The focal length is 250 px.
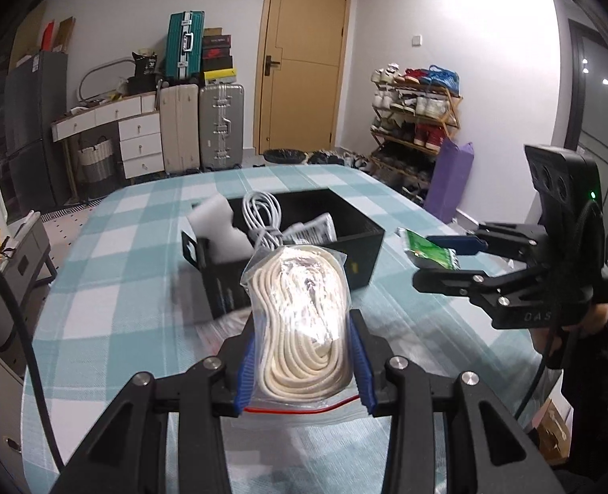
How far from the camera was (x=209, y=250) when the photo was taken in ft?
0.671

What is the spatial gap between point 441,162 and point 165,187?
4.637 feet

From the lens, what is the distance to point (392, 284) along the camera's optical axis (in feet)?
0.922

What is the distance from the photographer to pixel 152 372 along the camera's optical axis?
0.158 meters

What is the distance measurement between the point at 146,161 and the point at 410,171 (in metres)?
1.944

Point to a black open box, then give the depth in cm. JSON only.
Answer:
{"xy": [360, 243], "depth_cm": 23.0}

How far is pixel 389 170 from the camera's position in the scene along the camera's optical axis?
1829 mm

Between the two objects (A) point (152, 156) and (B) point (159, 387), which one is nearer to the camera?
(B) point (159, 387)

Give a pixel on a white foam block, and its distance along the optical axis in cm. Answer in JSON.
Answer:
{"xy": [212, 223], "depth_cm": 19.2}

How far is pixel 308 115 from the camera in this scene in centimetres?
233.5

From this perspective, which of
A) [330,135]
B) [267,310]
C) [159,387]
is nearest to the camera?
[159,387]

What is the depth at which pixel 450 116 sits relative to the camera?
1199 mm

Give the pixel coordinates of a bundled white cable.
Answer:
(264, 219)

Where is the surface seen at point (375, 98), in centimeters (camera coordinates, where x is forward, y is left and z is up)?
(155.1, -53.1, 111.9)

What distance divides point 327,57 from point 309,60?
0.216m

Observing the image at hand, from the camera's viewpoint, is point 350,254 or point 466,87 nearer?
point 350,254

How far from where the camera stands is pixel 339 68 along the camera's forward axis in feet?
6.939

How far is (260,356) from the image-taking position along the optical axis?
10.2 centimetres

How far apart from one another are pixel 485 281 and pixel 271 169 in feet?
1.881

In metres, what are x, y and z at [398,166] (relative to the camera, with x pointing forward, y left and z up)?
(1.602, -0.674, 0.581)
